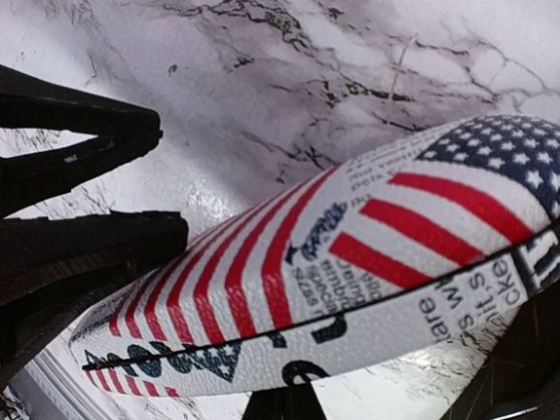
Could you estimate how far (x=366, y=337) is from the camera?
0.166ft

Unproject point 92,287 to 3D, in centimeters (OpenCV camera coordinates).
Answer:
(-4.6, 2.0, 7.3)

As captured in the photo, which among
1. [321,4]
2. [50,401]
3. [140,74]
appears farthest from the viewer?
[50,401]

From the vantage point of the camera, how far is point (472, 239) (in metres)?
0.04

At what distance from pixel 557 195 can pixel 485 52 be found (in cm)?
6.3

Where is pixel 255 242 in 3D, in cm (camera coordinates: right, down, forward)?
(-0.5, 0.6, 6.4)

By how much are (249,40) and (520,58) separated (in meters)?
0.09

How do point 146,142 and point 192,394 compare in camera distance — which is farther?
point 146,142

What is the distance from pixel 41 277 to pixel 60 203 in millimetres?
149

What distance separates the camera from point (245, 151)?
118 millimetres

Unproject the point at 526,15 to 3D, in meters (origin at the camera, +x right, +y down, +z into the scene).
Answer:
(0.076, -0.059, 0.071)

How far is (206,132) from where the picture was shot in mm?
122

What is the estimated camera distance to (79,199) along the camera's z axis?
16.3cm

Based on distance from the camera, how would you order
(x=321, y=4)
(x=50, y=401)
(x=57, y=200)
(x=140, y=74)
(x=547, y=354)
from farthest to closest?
(x=50, y=401) > (x=57, y=200) > (x=140, y=74) > (x=321, y=4) > (x=547, y=354)

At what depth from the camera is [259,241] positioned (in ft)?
0.21

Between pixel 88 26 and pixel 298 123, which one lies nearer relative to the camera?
pixel 298 123

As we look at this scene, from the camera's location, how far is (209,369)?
65mm

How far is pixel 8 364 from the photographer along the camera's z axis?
0.207ft

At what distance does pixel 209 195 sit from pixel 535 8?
0.439 feet

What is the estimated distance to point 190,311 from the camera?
2.49 inches

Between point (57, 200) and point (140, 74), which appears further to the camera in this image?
point (57, 200)

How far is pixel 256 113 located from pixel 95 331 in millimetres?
86

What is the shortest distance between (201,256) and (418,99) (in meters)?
0.08
